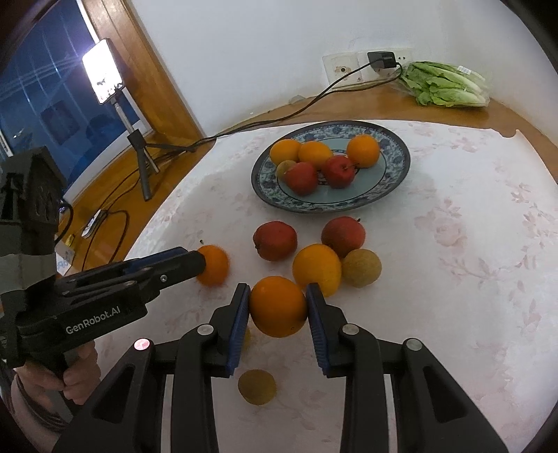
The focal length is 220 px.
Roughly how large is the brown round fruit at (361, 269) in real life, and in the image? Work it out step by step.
True size ≈ 2.5 cm
Opposite edges: (361, 248), (362, 287)
Size in the image = √((362 - 361)² + (287 - 248)²) = 39 px
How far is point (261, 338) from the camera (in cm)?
13.9
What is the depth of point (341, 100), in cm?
37.1
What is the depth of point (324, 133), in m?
0.267
